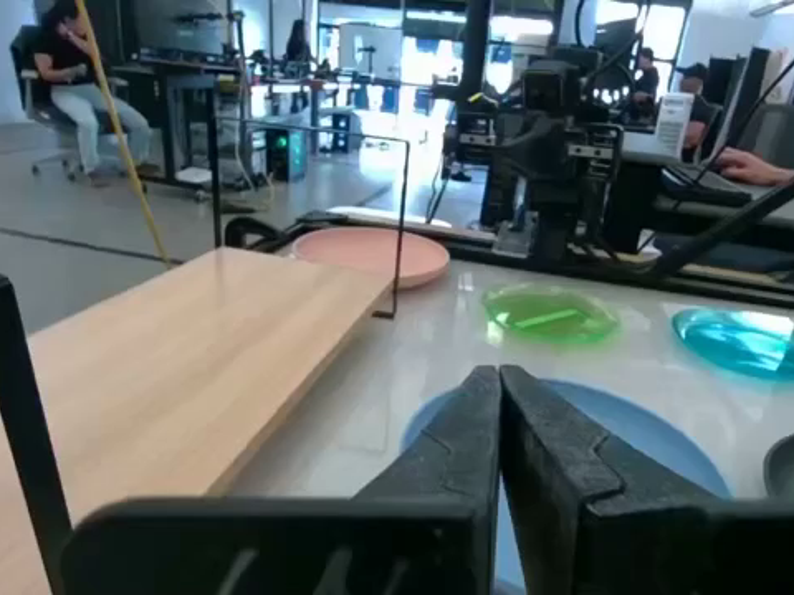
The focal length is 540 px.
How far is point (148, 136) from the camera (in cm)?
380.1
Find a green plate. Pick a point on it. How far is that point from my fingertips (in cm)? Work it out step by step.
Where the fingertips would meet: pixel (498, 396), depth ≈ 11.0 cm
Green plate: pixel (541, 313), depth ≈ 60.8 cm
Ahead = object depth − fingertip depth = 60.8 − 11.0 = 49.8 cm
Right of the fingertips ≈ 9.5 cm
Down from the fingertips ≈ -0.7 cm
Distance = √(ahead² + right² + down²) = √(49.8² + 9.5² + (-0.7)²) = 50.7 cm
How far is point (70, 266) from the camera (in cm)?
261.1
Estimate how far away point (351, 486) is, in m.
0.34
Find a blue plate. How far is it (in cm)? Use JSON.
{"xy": [748, 341], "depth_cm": 58.3}
